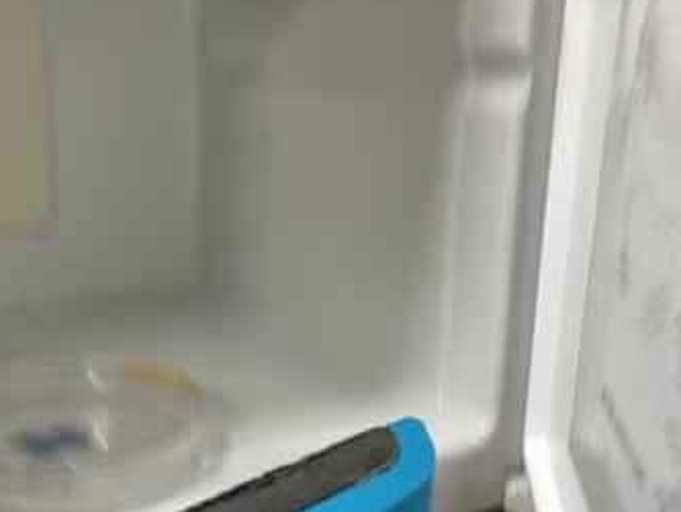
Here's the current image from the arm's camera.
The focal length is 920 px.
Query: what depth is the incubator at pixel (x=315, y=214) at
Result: About 0.446 m from the camera.
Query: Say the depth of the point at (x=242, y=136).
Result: Its depth is about 0.494 m.
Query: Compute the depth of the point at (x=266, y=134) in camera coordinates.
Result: Maybe 0.476 m.
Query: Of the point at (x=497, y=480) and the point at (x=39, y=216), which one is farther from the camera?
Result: The point at (x=39, y=216), by depth.
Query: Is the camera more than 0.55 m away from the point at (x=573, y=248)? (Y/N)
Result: N.
